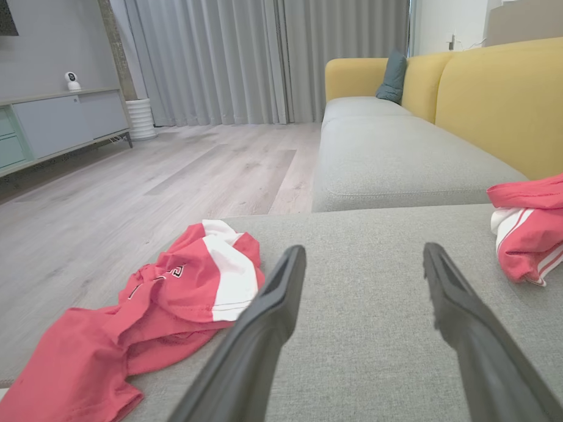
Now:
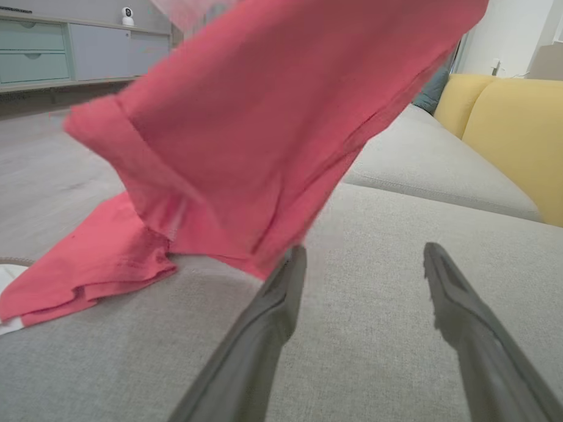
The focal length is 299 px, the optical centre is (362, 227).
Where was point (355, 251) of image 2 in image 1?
[348, 308]
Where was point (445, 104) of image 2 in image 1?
[410, 91]
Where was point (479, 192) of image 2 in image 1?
[466, 181]
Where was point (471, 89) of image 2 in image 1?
[432, 70]
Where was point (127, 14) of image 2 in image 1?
[71, 79]
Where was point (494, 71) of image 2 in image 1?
[451, 46]
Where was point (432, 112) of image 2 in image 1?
[399, 101]
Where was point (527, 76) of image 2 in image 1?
[485, 43]
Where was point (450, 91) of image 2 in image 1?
[411, 76]
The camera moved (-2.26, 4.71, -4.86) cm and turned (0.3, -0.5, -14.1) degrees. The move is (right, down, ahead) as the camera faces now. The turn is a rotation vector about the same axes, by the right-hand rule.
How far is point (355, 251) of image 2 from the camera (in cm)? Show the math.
In image 1: (348, 308)
Lens distortion: small
Without the rotation = (348, 308) rotated by (-0.3, 0.5, 14.1) degrees = (331, 304)
Shift in y = 304 - 251 = 53 px
Pixels from centre = 304 - 227 = 77 px
Depth = (focal length * move down - pixels from centre * move ahead) / shift = (299 * 4.71 - 77 * (-4.86)) / 53 = (1408.29 - (-374.22)) / 53 = 1782.51 / 53 = 33.6 cm
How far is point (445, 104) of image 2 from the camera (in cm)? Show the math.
In image 1: (410, 91)
Lens distortion: small
Without the rotation = (410, 91) rotated by (-0.3, 0.5, 14.1) degrees = (444, 109)
Shift in y = 109 - 104 = 5 px, too small to triangulate
Depth: about 210.7 cm
